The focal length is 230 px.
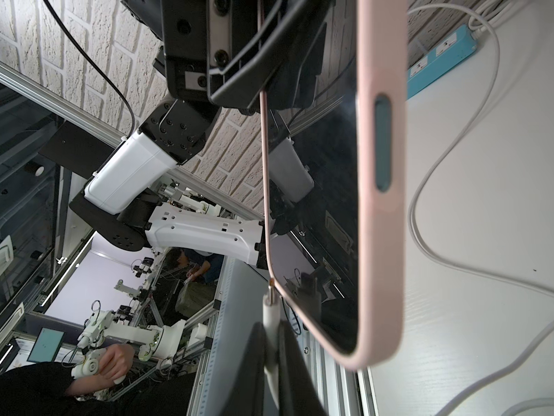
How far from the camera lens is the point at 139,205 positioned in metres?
0.375

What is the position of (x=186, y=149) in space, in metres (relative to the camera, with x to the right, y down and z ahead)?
(-0.107, -0.065, 0.271)

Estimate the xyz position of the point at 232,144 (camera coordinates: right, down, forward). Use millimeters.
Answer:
(-129, -170, 661)

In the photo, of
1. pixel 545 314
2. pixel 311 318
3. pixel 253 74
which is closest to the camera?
pixel 311 318

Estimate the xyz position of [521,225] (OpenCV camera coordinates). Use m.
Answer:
(0.264, 0.018, 0.257)

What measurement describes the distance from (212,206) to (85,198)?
1.489 ft

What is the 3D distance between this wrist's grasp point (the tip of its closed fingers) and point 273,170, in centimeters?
6.8

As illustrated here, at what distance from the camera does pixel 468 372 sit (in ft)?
0.794

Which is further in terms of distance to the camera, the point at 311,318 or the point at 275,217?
the point at 275,217

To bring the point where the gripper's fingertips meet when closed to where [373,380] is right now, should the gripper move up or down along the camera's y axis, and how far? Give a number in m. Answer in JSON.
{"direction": "down", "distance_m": 0.162}

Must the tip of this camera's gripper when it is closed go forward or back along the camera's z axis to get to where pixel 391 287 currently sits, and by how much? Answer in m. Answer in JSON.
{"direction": "back", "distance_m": 0.045}

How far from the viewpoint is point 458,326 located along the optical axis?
26.4 centimetres

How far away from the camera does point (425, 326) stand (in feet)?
0.955

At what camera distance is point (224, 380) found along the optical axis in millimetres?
602

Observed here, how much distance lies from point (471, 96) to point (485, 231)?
22.3 centimetres

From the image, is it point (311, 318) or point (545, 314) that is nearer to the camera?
point (311, 318)

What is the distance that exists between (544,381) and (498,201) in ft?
0.558

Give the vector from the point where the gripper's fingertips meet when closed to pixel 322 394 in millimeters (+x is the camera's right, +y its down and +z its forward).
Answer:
(70, 215, 265)

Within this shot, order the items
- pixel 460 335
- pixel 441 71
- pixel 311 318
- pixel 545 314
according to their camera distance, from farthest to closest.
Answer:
pixel 441 71 > pixel 460 335 > pixel 545 314 > pixel 311 318

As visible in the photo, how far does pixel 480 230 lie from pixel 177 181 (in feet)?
2.322

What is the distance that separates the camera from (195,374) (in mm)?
735

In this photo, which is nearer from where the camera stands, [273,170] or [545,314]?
[273,170]

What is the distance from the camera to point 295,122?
0.283 feet

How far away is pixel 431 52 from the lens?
45.1cm

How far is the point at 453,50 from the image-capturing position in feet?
1.348

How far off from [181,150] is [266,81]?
0.199 meters

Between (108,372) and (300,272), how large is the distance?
35.87 inches
